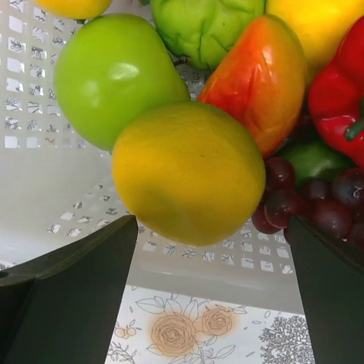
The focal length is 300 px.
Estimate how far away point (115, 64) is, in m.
0.151
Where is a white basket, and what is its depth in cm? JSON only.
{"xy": [47, 197], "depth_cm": 16.7}
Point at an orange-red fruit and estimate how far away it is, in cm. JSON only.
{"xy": [263, 78], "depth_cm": 15.1}
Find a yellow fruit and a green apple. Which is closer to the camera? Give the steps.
Yellow fruit: at (189, 172), depth ≈ 12.1 cm
Green apple: at (115, 75), depth ≈ 15.2 cm
Comparison: 12.1 < 15.2
Answer: yellow fruit
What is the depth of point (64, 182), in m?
0.186
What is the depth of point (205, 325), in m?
0.263
